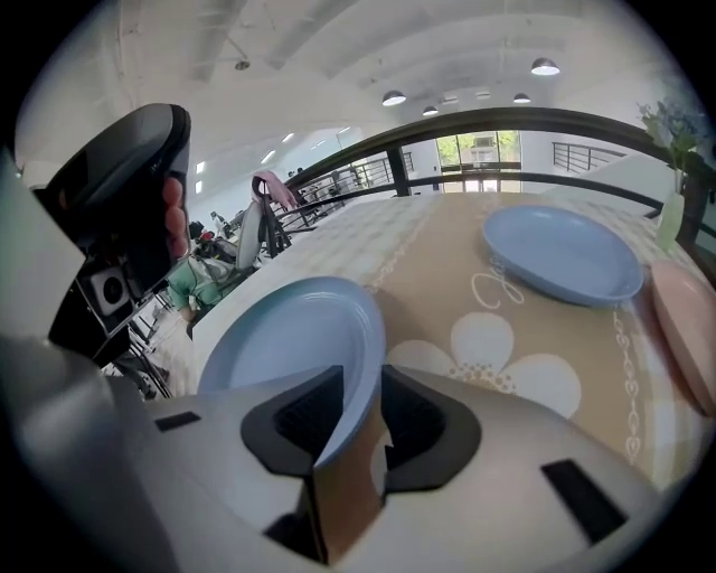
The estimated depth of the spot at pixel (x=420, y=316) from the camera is seven inches.
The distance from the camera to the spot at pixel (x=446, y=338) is six inches.
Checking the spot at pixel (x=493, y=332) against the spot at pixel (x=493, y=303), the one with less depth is the spot at pixel (x=493, y=332).
